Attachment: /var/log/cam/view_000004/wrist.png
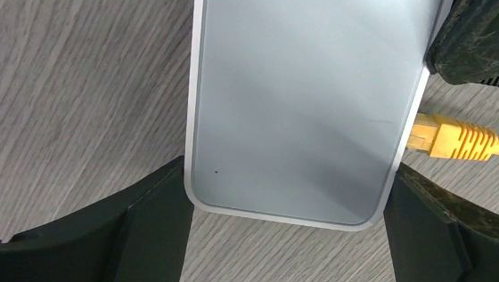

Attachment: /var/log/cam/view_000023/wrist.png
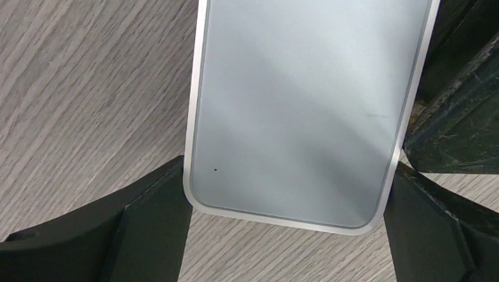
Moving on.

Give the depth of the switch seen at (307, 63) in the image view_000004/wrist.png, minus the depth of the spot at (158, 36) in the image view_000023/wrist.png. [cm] -3.8 centimeters
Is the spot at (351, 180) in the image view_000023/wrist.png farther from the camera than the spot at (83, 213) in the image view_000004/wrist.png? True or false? true
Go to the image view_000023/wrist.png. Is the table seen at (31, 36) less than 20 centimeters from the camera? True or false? true
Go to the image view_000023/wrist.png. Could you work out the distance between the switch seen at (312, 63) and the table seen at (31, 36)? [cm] 10.6 centimeters
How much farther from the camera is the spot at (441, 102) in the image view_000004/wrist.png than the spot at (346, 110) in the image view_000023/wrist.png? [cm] 2.1 centimeters
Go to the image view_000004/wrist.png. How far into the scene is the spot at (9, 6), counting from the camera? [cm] 13.0 centimeters
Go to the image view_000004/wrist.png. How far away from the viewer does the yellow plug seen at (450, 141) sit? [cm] 12.3 centimeters
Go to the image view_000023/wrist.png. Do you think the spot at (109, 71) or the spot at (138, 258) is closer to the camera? the spot at (138, 258)
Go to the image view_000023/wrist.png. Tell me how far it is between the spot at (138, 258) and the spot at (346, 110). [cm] 7.1 centimeters
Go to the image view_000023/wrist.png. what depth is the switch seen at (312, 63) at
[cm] 11.3 centimeters
